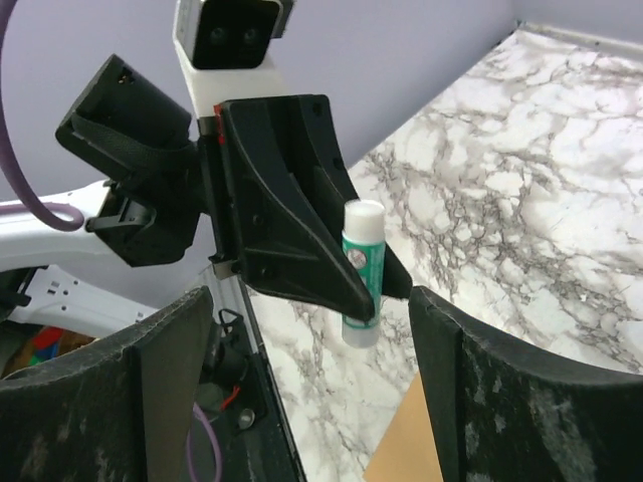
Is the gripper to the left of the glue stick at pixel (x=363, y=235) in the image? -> yes
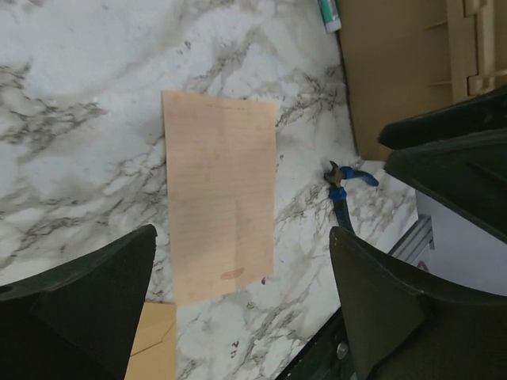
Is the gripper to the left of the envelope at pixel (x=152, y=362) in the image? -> no
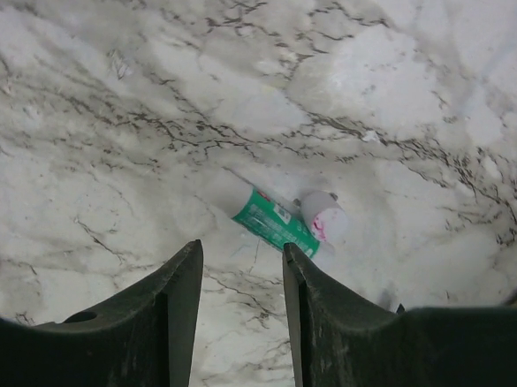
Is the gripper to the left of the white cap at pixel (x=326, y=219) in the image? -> yes
